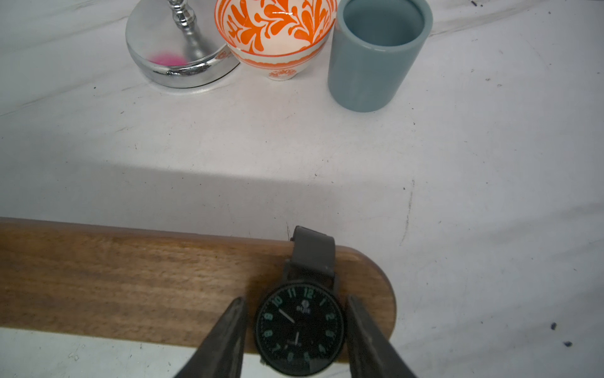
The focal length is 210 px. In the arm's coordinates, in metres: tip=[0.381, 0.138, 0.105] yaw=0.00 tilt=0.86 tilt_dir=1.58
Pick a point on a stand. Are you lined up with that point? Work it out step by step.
Stand: pixel (147, 278)
Spot straight below the gripper: (294, 309)
Offset right in the picture ≈ -0.073 m
Offset up in the picture ≈ 0.012 m
Picture right, in the arm's axes = (cos(yaw), sin(yaw)) = (cos(0.00), sin(0.00)) = (1.000, 0.000)
Picture up, in the arm's axes = (-sin(yaw), cos(yaw)) = (0.000, 1.000)
Move = offset right · picture right + offset up · picture up = -0.073 · (1.000, 0.000) + 0.012 · (0.000, 1.000) = (-0.073, 0.012) m
New position = tip + move = (0.381, 0.138) + (-0.073, 0.012) = (0.308, 0.150) m
Distance to move = √((-0.073)² + 0.012²) = 0.074 m
Lined up (within 0.02 m)? 0.074 ≥ 0.02, so no
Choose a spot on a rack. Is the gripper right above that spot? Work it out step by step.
Rack: pixel (176, 62)
Spot straight below the gripper: (294, 309)
Offset right in the picture ≈ -0.132 m
Offset up in the picture ≈ 0.220 m
Picture right, in the arm's axes = (cos(yaw), sin(yaw)) = (cos(0.00), sin(0.00)) = (1.000, 0.000)
Picture up, in the arm's axes = (-sin(yaw), cos(yaw)) = (0.000, 1.000)
Move = offset right · picture right + offset up · picture up = -0.132 · (1.000, 0.000) + 0.220 · (0.000, 1.000) = (-0.132, 0.220) m
New position = tip + move = (0.381, 0.138) + (-0.132, 0.220) = (0.249, 0.358) m
Distance to move = √((-0.132)² + 0.220²) = 0.257 m
Lined up (within 0.02 m)? 0.257 ≥ 0.02, so no
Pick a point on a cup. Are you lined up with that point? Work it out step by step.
Cup: pixel (369, 71)
Spot straight below the gripper: (294, 309)
Offset right in the picture ≈ 0.062 m
Offset up in the picture ≈ 0.164 m
Picture right, in the arm's axes = (cos(yaw), sin(yaw)) = (cos(0.00), sin(0.00)) = (1.000, 0.000)
Picture up, in the arm's axes = (-sin(yaw), cos(yaw)) = (0.000, 1.000)
Move = offset right · picture right + offset up · picture up = 0.062 · (1.000, 0.000) + 0.164 · (0.000, 1.000) = (0.062, 0.164) m
New position = tip + move = (0.381, 0.138) + (0.062, 0.164) = (0.443, 0.302) m
Distance to move = √(0.062² + 0.164²) = 0.175 m
Lined up (within 0.02 m)? 0.175 ≥ 0.02, so no
